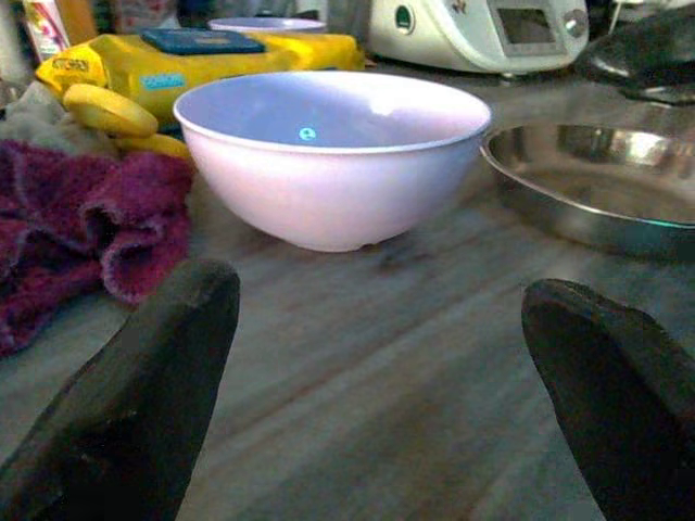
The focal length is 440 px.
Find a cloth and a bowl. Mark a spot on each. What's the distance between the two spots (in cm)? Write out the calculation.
Cloth: at (90, 223), depth: about 17.2 cm
Bowl: at (331, 160), depth: about 15.5 cm
Difference across the image: about 9.8 cm
Depth difference = 17.2 - 15.5 = 1.7 cm
Distance = sqrt(difference across the image^2 + depth difference^2) = sqrt(9.8^2 + 1.7^2) = 9.9 cm
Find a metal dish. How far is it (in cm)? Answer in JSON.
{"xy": [611, 189], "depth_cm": 27.2}
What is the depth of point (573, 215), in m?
0.210
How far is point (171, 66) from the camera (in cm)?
29.9
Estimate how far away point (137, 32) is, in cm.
43.5
